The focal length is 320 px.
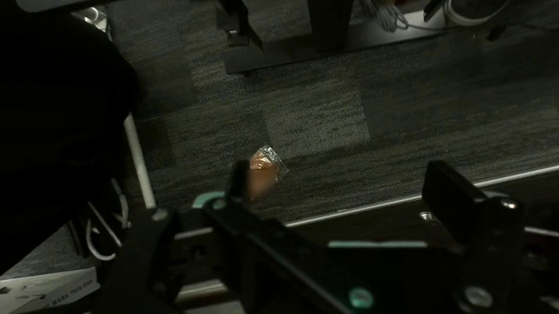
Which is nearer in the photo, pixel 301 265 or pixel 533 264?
pixel 301 265

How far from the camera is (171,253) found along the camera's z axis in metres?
0.102

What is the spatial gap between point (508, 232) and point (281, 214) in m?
1.083

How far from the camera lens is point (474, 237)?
90 millimetres

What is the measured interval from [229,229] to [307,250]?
26 mm

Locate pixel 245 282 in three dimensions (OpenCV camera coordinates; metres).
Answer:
(-0.011, 0.039, 0.100)

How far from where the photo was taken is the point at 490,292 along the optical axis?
0.068m

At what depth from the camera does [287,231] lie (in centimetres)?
9.2

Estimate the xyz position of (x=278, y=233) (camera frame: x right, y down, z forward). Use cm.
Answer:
(-0.1, 2.1, 9.1)

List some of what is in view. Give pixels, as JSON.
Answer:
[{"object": "floor", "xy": [319, 117]}]

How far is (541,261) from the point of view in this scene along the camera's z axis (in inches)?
4.51

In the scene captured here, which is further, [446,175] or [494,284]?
[446,175]

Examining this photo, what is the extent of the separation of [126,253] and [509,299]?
0.098 m

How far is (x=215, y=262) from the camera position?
11.7 centimetres

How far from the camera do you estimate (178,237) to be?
107mm

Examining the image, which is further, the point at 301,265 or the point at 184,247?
the point at 184,247

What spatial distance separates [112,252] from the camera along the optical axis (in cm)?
124.3
